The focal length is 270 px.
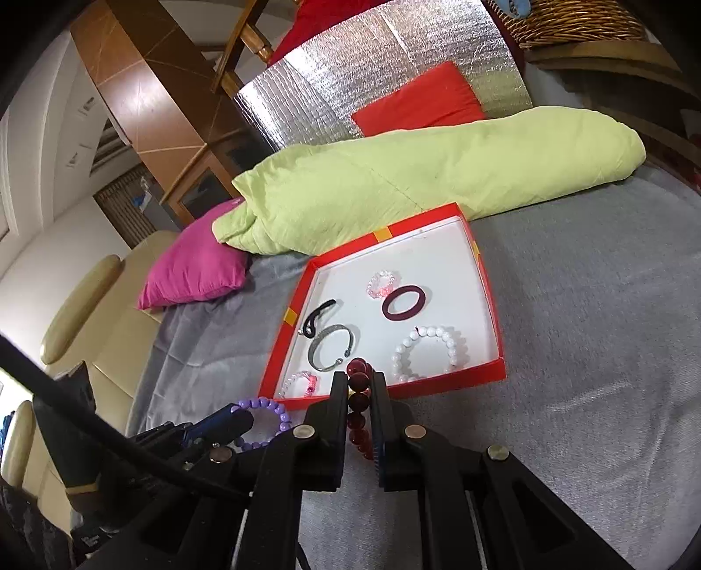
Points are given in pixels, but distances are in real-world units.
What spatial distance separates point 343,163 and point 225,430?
0.413m

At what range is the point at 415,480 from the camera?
6.8 centimetres

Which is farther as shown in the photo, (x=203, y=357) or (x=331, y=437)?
(x=203, y=357)

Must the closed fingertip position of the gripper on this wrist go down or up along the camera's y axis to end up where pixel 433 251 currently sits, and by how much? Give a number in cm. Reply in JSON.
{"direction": "up", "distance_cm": 11.2}

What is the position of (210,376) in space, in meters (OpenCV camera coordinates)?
(-0.273, 0.128, 0.445)

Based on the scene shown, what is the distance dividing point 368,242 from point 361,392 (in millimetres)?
332

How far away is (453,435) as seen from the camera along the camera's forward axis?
7.03 inches

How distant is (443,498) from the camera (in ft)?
0.165

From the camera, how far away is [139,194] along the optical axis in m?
3.146

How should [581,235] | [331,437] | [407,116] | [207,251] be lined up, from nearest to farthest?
[331,437], [581,235], [207,251], [407,116]

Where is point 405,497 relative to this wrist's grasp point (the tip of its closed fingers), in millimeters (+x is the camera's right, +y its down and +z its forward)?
(36, 104, 34)

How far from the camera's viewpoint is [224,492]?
0.172ft

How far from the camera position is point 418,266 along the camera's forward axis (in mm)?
333

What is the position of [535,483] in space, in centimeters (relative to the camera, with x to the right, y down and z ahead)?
(4.9, 4.8, 4.9)

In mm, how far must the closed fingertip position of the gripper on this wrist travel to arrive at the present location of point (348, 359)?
164

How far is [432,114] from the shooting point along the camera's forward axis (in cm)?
64.3

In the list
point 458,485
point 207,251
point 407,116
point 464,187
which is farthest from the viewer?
point 407,116

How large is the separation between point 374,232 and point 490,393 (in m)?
0.299

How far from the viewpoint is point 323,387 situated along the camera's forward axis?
0.938 feet

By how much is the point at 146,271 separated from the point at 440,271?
103.6 cm

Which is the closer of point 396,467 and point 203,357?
point 396,467

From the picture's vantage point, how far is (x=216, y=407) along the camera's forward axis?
0.366 metres

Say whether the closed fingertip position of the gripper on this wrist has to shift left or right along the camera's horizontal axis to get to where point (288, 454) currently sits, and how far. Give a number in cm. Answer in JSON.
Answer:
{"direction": "left", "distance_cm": 2.1}

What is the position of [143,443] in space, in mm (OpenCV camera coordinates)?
(-168, 106, 144)

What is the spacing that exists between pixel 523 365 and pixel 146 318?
92.9 cm

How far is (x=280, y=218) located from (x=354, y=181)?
0.509ft

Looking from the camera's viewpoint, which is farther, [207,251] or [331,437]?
[207,251]
